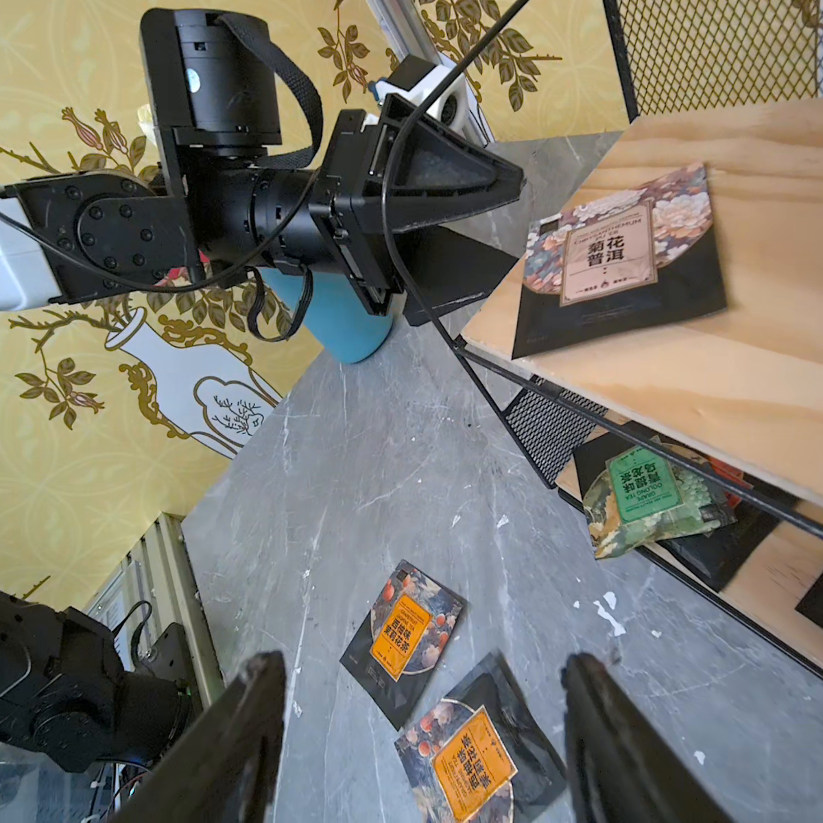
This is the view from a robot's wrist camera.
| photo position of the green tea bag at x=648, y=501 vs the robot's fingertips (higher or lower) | higher |
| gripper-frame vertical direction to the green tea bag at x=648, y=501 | down |
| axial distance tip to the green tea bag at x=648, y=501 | 16.8 centimetres |
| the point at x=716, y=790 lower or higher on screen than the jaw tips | lower |
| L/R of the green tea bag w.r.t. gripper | right |
